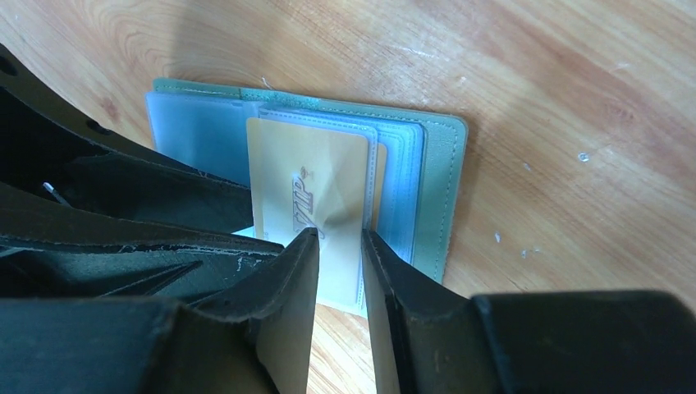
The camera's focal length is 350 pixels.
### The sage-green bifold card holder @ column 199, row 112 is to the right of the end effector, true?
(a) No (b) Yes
(a)

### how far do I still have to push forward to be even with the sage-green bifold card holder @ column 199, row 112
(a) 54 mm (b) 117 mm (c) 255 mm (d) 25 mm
(a)

